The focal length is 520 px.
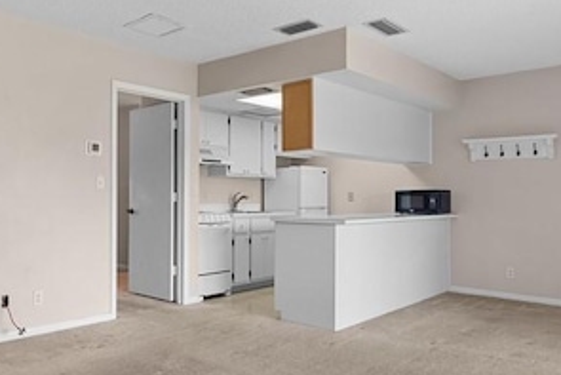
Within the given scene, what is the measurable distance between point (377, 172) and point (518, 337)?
3.21 m

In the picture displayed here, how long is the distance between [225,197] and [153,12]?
3.33 m

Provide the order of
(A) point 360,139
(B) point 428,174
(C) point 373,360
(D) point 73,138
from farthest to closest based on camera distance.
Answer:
(B) point 428,174
(A) point 360,139
(D) point 73,138
(C) point 373,360

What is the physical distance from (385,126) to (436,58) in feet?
2.86

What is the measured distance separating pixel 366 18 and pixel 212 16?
1.22m

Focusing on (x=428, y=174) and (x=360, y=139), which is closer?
(x=360, y=139)

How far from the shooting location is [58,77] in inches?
169

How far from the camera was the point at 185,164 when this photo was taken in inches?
215

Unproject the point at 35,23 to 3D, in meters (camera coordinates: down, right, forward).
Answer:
(-1.35, -2.04, 4.15)

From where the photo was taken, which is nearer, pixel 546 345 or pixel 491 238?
pixel 546 345

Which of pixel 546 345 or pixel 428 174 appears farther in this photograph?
pixel 428 174

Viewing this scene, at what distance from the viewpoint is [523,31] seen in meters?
4.57

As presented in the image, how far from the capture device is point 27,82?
13.4ft

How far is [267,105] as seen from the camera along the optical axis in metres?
6.06

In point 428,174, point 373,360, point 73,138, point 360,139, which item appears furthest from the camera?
point 428,174

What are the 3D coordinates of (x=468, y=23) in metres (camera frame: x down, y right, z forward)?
(-1.33, 1.52, 4.35)

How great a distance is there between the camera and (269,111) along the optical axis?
6.39 m

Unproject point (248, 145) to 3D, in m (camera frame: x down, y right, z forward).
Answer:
(-0.54, -0.44, 6.65)

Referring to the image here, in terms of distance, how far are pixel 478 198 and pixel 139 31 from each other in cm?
425

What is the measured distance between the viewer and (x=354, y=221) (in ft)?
15.4

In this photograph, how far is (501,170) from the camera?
6.10m

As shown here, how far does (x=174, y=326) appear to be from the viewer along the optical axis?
454cm

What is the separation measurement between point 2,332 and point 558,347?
4317 mm
